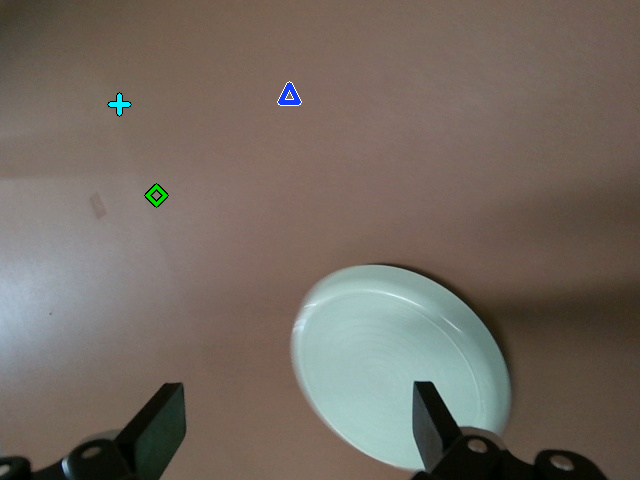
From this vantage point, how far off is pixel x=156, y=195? 42.0 centimeters
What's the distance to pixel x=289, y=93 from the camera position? 31.3 centimeters
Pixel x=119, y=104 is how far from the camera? 41.6 centimeters
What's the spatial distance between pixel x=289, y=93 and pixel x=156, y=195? 20.0 centimeters
